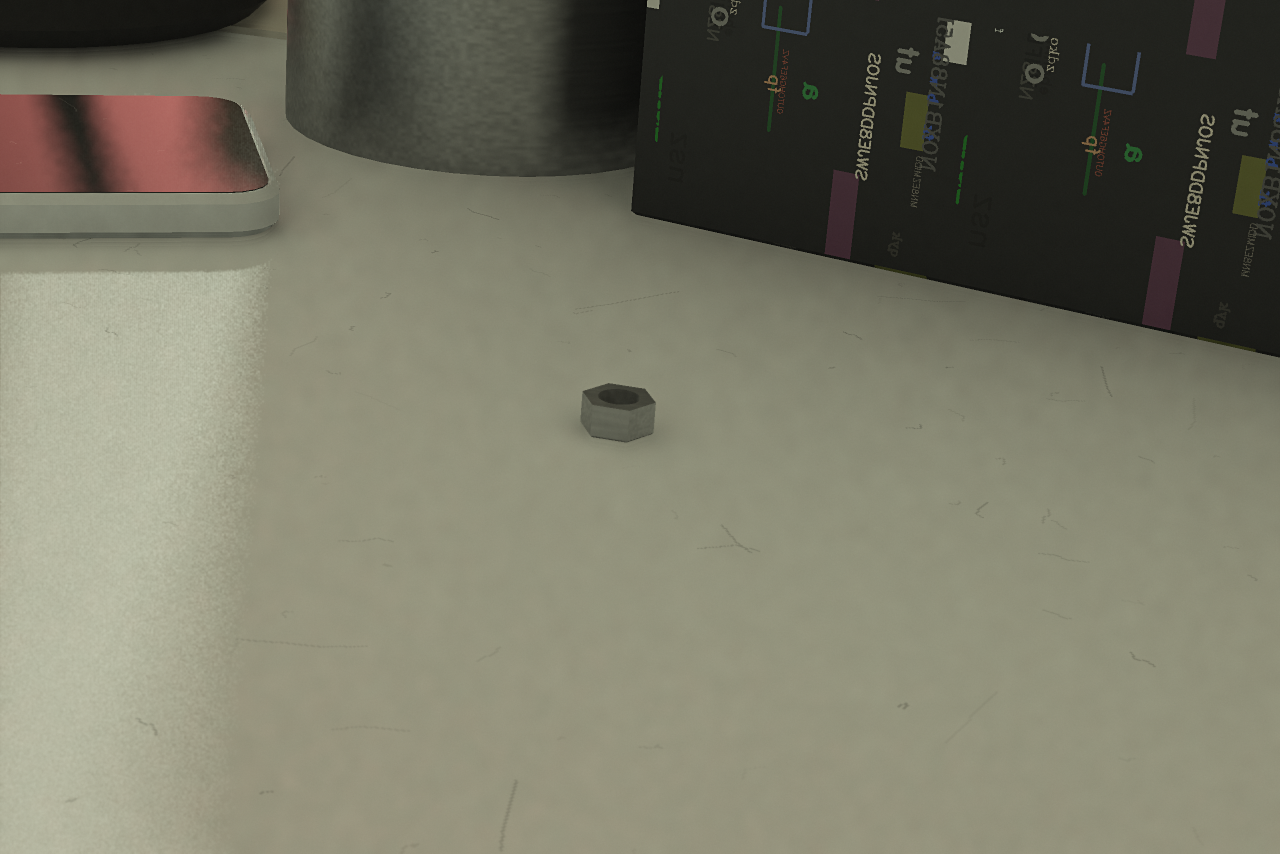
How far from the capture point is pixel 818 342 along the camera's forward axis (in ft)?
1.285

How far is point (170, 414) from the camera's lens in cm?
34.2

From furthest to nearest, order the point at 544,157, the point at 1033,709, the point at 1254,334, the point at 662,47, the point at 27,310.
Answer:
the point at 544,157 → the point at 662,47 → the point at 1254,334 → the point at 27,310 → the point at 1033,709

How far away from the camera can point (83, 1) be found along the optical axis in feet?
1.719

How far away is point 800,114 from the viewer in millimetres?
428

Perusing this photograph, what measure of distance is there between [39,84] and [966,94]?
20.8 centimetres

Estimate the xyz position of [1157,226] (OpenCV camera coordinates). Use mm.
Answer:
(88, -34, 404)

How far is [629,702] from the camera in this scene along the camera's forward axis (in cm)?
27.2

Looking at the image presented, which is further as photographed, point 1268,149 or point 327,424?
point 1268,149

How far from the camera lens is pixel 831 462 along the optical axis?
1.128 feet

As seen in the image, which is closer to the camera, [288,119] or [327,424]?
[327,424]

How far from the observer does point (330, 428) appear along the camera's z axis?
1.121 feet

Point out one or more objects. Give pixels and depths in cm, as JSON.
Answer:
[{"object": "nut", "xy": [618, 412], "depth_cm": 34.3}]

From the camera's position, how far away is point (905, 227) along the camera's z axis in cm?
42.5

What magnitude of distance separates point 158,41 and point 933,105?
20.8 centimetres

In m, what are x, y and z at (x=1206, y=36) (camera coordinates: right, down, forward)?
(0.093, -0.064, 0.390)

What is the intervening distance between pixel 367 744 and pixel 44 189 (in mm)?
184

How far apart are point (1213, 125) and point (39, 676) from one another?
0.221m
